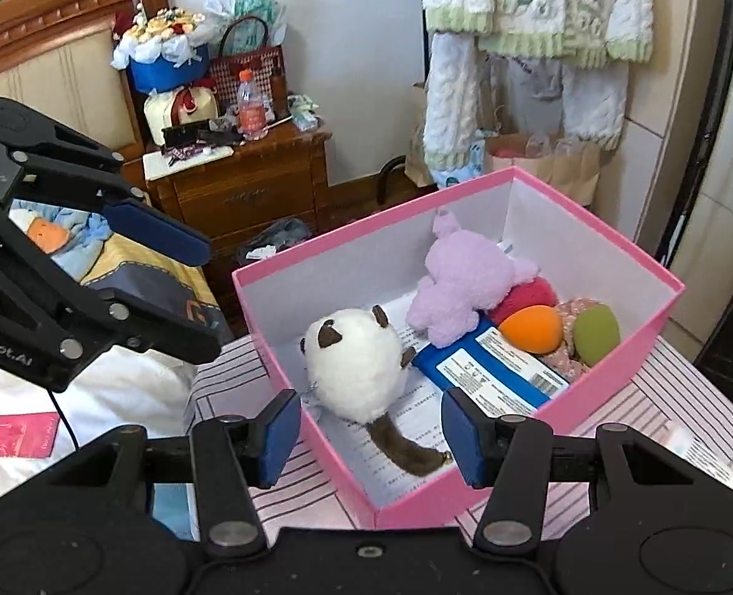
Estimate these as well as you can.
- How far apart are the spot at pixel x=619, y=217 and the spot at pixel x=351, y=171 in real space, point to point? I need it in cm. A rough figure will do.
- 93 cm
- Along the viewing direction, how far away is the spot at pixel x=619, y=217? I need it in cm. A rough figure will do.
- 124 cm
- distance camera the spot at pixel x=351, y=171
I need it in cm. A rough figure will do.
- 163 cm
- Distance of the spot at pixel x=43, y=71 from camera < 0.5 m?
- No
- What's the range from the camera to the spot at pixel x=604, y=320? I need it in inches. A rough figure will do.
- 13 in
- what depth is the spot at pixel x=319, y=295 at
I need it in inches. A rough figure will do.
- 15 in
